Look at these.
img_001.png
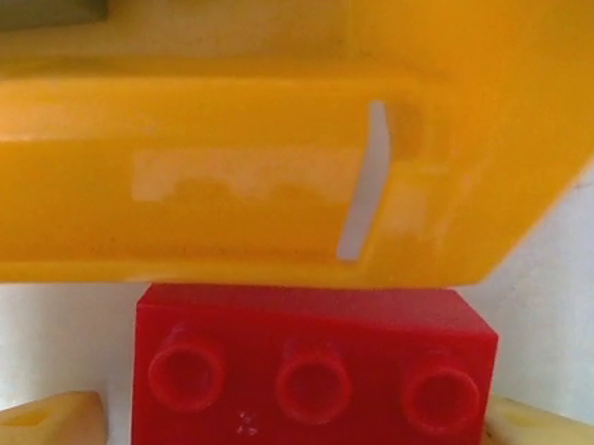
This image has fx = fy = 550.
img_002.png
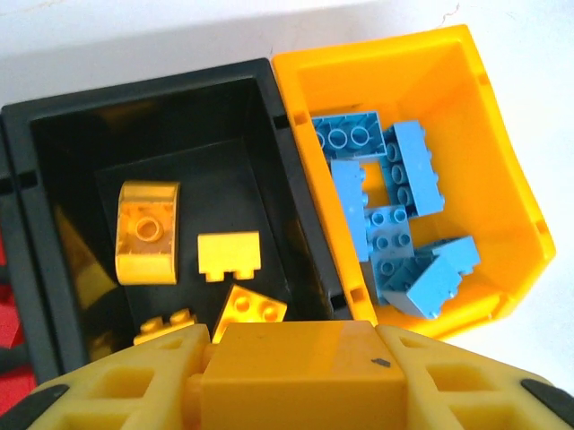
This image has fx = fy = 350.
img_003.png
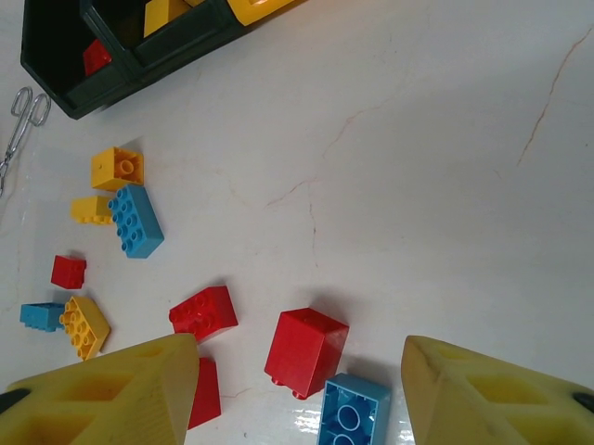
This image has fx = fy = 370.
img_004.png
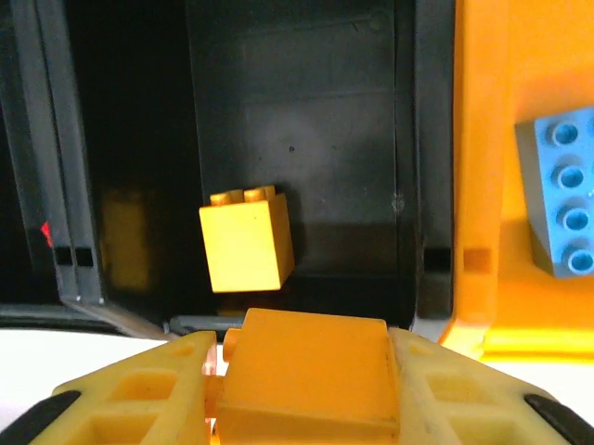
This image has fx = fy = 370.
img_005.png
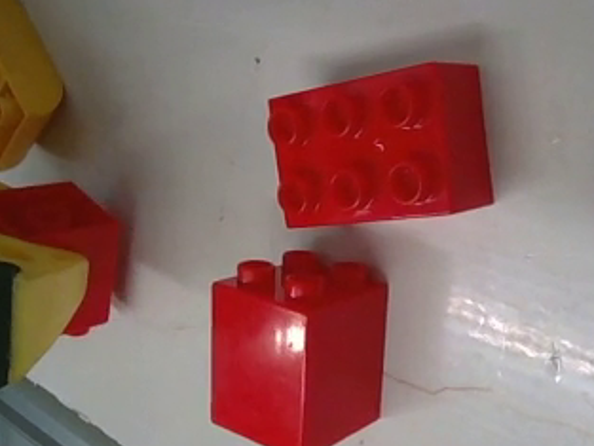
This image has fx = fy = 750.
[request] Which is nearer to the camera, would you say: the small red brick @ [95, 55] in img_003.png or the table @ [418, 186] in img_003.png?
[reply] The table
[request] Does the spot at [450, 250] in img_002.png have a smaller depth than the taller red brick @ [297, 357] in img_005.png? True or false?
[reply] False
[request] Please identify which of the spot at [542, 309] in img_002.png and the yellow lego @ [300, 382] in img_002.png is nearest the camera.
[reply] The yellow lego @ [300, 382] in img_002.png
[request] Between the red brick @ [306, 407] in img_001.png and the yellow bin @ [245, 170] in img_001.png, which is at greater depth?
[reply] The red brick
